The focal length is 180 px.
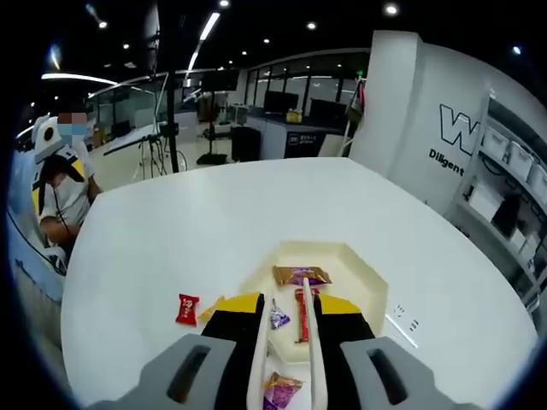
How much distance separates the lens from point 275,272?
26.6cm

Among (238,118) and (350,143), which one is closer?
(350,143)

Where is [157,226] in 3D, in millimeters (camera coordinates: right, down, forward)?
(-270, 29, 317)

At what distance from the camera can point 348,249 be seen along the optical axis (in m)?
0.29

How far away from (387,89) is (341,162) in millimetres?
1802

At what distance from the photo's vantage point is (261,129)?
230.5cm

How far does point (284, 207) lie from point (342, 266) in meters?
0.21

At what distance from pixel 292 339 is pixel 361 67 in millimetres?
3770

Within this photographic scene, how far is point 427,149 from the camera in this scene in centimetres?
161.9

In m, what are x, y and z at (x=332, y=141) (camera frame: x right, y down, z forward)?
(0.648, -0.961, 2.211)

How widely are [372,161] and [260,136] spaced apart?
5.157 ft

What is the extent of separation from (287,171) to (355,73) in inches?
130.63

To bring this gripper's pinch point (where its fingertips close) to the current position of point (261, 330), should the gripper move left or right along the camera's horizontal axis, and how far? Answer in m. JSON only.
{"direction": "left", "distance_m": 0.021}

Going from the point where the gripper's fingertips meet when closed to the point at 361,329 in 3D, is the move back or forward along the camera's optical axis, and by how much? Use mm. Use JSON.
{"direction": "back", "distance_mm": 62}

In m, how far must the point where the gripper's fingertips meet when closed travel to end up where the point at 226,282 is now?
0.17

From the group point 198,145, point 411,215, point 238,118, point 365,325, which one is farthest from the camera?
point 238,118

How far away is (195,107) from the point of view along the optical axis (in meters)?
3.32

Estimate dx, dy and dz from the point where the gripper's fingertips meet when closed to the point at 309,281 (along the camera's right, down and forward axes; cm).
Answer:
(2.6, 4.5, 12.3)

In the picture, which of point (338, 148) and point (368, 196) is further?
point (338, 148)

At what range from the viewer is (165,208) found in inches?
14.59

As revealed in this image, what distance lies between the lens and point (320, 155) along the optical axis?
228.4 centimetres

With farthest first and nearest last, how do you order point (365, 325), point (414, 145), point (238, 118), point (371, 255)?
point (238, 118) → point (414, 145) → point (371, 255) → point (365, 325)

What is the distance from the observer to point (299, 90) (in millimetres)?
3640

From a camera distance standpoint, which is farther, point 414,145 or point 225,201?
point 414,145

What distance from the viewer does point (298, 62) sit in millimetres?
3339

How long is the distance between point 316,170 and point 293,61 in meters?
4.67

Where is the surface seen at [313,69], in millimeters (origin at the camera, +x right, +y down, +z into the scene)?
(664, -3299, 3128)
